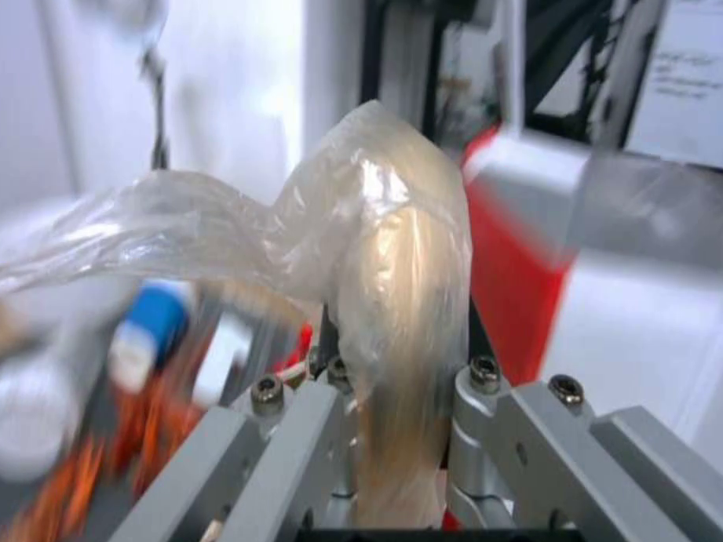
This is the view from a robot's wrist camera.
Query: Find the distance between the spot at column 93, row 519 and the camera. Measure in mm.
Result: 356 mm
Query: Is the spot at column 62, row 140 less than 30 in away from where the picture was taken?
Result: no
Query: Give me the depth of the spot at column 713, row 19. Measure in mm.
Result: 1625 mm
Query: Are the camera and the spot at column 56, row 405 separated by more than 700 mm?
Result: no
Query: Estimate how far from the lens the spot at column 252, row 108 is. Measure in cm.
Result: 80 cm
